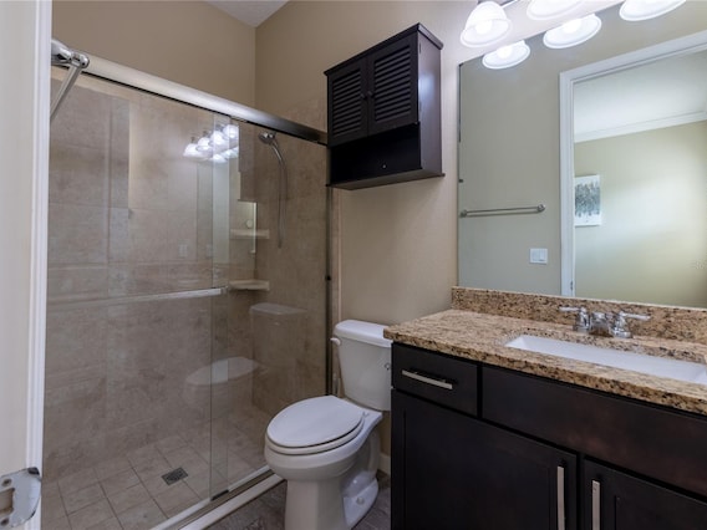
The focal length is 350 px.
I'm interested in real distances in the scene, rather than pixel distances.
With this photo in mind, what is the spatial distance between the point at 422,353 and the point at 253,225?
4.88 ft

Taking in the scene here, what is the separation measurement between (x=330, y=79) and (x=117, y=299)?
65.2 inches

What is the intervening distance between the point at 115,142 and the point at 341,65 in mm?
1304

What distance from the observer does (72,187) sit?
1758 mm

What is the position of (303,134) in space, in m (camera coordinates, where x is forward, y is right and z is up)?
(1.95, -0.28, 0.72)

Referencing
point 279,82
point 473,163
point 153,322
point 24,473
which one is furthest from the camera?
point 279,82

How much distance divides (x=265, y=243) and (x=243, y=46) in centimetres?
152

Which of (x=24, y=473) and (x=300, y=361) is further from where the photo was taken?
(x=300, y=361)

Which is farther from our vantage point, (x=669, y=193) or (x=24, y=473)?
(x=669, y=193)

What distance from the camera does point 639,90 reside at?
3.98ft

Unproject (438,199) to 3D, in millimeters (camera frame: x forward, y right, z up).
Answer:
(1658, 389, 302)

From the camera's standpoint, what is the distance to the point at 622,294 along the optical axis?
1.24 metres

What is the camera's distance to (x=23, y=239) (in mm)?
344

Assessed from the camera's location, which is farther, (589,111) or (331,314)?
(331,314)

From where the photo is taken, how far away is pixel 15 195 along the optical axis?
0.34m

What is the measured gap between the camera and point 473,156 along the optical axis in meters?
1.56

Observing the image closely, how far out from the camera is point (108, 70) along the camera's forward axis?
4.06ft

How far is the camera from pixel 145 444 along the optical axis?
1999 millimetres

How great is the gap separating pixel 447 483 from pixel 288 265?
1493mm

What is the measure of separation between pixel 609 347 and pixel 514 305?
363 millimetres

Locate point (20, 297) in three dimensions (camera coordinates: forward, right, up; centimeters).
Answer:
(34, -34, -3)

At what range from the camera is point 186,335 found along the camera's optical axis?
7.08ft

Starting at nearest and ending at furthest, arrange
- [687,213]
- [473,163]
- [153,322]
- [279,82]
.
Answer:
[687,213]
[473,163]
[153,322]
[279,82]
